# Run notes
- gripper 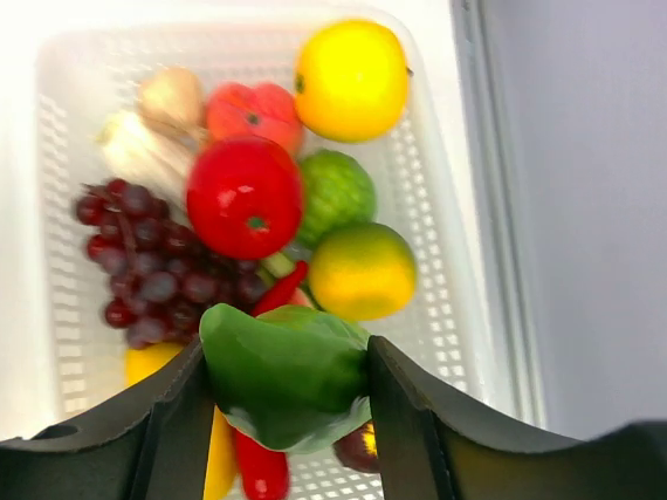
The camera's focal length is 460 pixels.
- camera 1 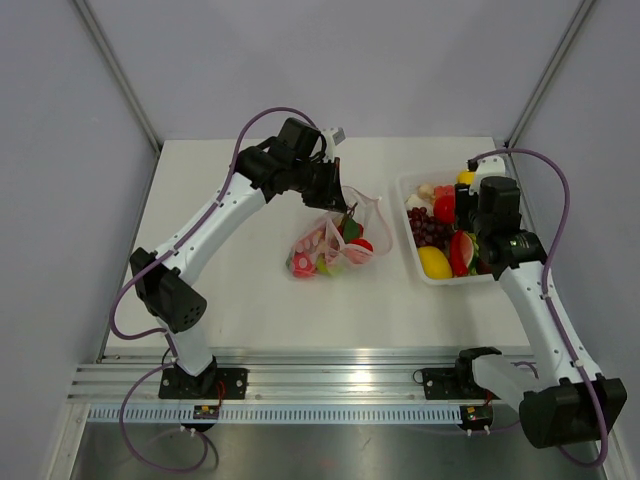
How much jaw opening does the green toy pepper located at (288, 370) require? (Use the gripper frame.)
4 cm.
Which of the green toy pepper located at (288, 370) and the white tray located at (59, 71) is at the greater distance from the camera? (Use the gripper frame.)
The white tray.
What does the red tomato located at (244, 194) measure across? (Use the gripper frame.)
7 cm.
